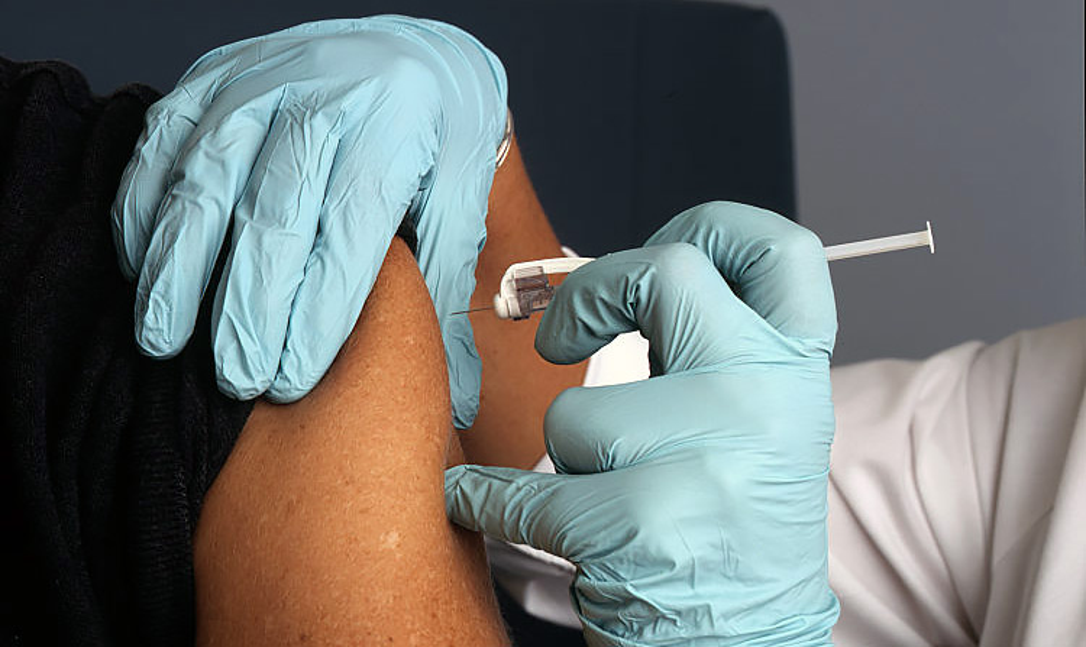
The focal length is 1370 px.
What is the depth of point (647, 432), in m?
0.388
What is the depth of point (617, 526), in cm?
37.9
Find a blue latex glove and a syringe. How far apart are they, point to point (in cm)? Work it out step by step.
Blue latex glove: pixel (313, 193), depth ≈ 42.2 cm
Syringe: pixel (539, 291), depth ≈ 43.4 cm
Gap in the image plane ≈ 7.6 cm
Depth gap = 43.4 - 42.2 = 1.2 cm
Straight-line distance = sqrt(gap in the image plane^2 + depth gap^2) = sqrt(7.6^2 + 1.2^2) = 7.7 cm
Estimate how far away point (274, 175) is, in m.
0.420
